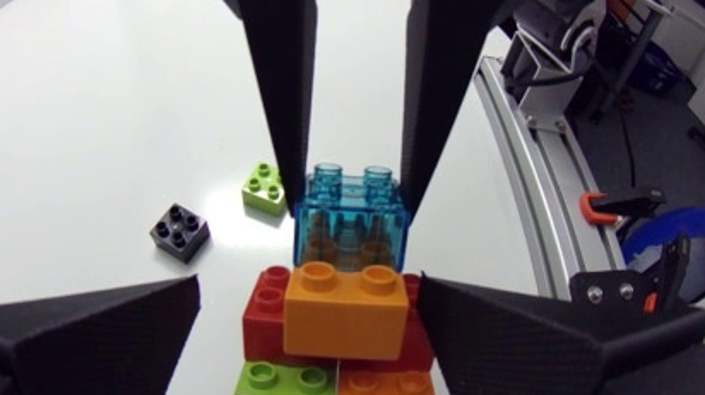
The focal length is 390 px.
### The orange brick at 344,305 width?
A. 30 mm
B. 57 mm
A

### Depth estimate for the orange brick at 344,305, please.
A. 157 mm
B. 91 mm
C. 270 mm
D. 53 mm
B

